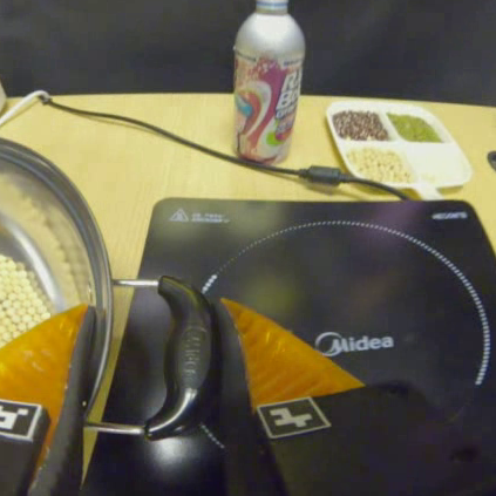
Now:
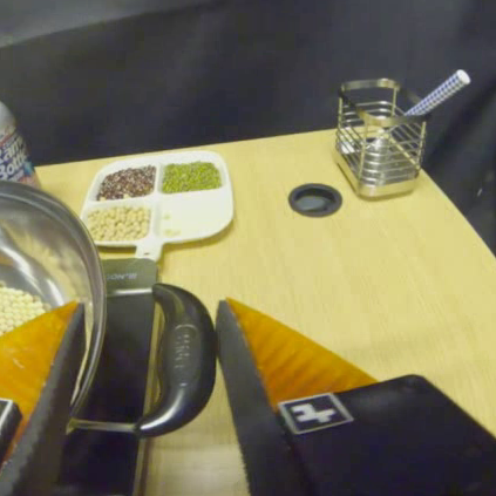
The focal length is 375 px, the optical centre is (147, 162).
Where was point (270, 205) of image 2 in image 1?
[479, 165]
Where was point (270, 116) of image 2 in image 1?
[424, 83]
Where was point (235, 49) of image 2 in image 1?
[414, 19]
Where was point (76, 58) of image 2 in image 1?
out of view
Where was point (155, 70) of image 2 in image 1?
[346, 21]
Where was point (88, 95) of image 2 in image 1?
hidden
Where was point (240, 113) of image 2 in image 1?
[404, 75]
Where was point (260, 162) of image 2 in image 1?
[452, 125]
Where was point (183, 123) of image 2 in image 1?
[355, 75]
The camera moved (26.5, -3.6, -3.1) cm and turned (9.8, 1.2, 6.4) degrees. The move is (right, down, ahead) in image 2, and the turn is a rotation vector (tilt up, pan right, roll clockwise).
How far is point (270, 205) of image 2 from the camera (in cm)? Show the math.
In image 1: (479, 165)
Lens distortion: too large to triangulate
Estimated depth ≈ 35.0 cm
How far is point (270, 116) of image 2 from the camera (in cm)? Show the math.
In image 1: (424, 83)
Lens distortion: too large to triangulate
Estimated depth ≈ 58.4 cm
